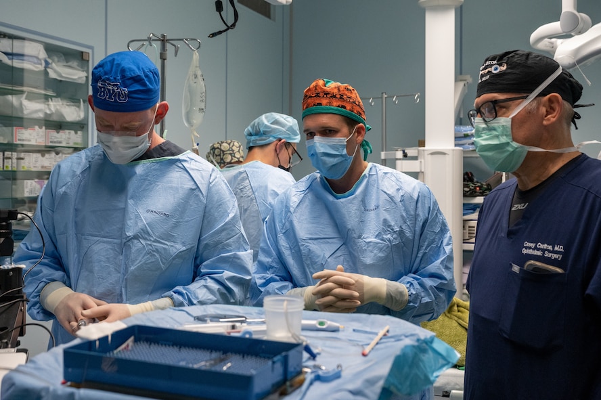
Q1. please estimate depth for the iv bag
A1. 333 cm.

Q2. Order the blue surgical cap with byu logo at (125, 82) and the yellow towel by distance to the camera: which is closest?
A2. The blue surgical cap with byu logo.

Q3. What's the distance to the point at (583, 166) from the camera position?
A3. 196 cm.

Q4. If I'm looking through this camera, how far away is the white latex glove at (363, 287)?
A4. 211 cm.

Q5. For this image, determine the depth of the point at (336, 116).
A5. 235 cm.

